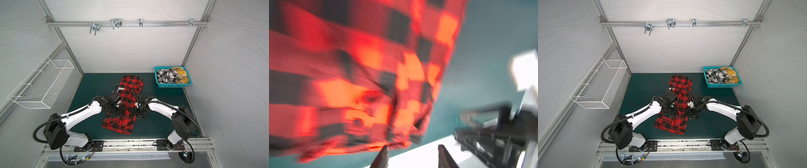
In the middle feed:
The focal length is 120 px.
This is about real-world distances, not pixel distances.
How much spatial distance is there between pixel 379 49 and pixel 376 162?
0.129m

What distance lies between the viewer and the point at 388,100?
0.201 m

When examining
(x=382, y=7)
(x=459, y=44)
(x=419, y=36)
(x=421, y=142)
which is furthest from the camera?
(x=421, y=142)

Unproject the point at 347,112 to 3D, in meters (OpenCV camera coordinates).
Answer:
(-0.085, 0.042, 0.184)

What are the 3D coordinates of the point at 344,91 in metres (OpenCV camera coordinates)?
(-0.081, 0.010, 0.170)

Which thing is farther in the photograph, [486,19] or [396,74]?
[486,19]

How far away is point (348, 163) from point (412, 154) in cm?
14.4

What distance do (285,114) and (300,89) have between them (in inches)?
1.42

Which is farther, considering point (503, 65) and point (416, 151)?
point (503, 65)

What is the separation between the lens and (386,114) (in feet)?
0.687

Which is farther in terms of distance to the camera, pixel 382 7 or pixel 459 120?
pixel 459 120

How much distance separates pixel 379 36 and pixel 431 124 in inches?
8.81

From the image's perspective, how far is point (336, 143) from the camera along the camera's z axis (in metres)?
0.194

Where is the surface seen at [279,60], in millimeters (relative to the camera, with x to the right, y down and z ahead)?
(-134, -24, 139)

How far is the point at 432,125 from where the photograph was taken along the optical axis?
0.934 feet

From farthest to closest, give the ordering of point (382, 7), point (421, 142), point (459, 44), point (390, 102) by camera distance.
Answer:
point (421, 142)
point (459, 44)
point (390, 102)
point (382, 7)

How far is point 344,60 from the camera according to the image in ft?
0.516

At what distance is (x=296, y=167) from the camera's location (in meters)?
0.191

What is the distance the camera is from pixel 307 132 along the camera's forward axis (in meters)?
0.173

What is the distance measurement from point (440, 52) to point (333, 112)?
201mm

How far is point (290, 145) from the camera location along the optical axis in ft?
0.560

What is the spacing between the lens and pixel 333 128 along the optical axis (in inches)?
7.26

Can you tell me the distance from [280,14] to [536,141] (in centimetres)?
31.9
